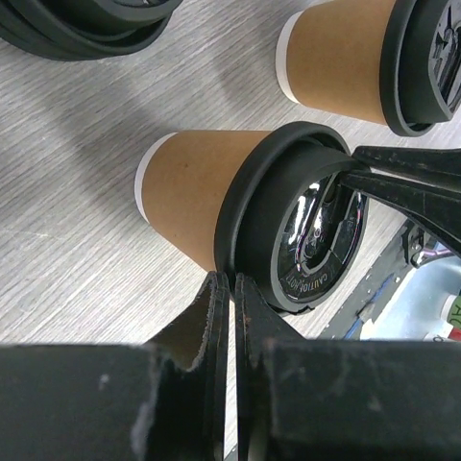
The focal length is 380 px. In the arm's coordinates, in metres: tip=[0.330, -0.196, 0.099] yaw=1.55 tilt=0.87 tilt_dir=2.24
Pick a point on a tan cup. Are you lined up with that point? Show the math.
Tan cup: at (185, 173)
Going straight down, the gripper lands at: (189, 258)
Gap right in the picture ≈ 0.008 m
Gap up in the picture ≈ 0.035 m
Picture right, in the arm's axes = (cos(yaw), sin(yaw)) = (cos(1.55), sin(1.55)) = (0.021, 1.000)
Picture up, in the arm's axes = (-sin(yaw), cos(yaw)) = (-1.000, 0.021)
Move = gap right × picture right + gap up × picture up = 0.008 × (0.021, 1.000) + 0.035 × (-1.000, 0.021) = (-0.035, 0.009) m
Target = tip + move = (0.330, -0.196) + (-0.035, 0.009) = (0.295, -0.187) m
Length of the move = √((-0.035)² + 0.009²) = 0.036 m
Lined up (within 0.02 m)? 0.036 ≥ 0.02, so no
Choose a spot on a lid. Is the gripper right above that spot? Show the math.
Lid: at (301, 230)
Going straight down, the gripper lands at: (189, 258)
Gap right in the picture ≈ 0.026 m
Gap up in the picture ≈ 0.018 m
Picture right, in the arm's axes = (cos(yaw), sin(yaw)) = (cos(1.55), sin(1.55)) = (0.021, 1.000)
Picture up, in the arm's axes = (-sin(yaw), cos(yaw)) = (-1.000, 0.021)
Move = gap right × picture right + gap up × picture up = 0.026 × (0.021, 1.000) + 0.018 × (-1.000, 0.021) = (-0.017, 0.026) m
Target = tip + move = (0.330, -0.196) + (-0.017, 0.026) = (0.313, -0.170) m
Length of the move = √((-0.017)² + 0.026²) = 0.031 m
Lined up (within 0.02 m)? 0.031 ≥ 0.02, so no
